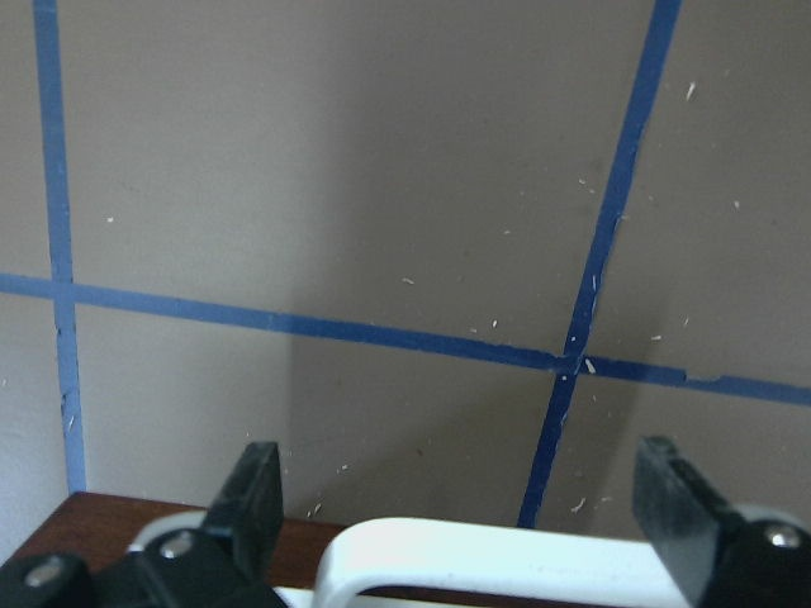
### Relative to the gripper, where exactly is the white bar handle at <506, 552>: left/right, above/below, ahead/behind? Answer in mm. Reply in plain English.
13 millimeters right, 27 millimeters down and 7 millimeters back from the fingertips.

